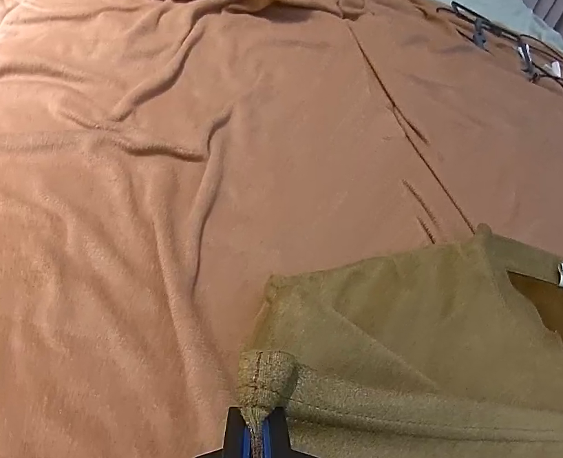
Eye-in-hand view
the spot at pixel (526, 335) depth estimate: 0.232 m
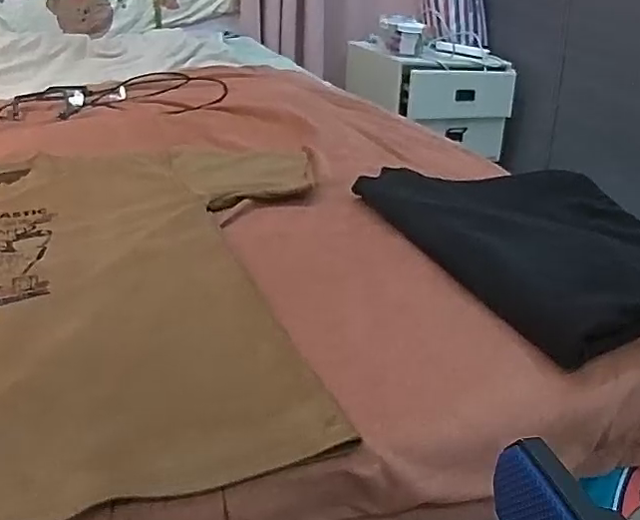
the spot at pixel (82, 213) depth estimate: 0.683 m
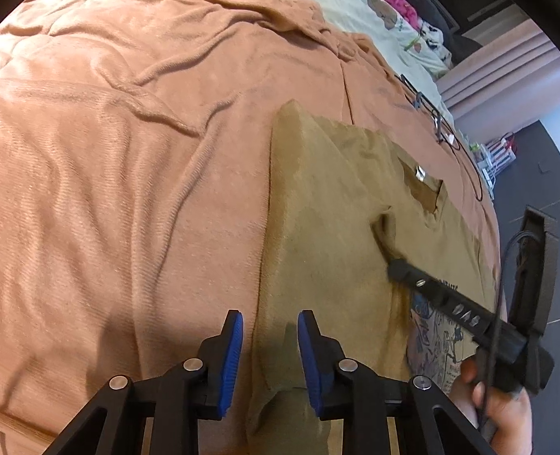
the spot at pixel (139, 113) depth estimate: 0.143 m
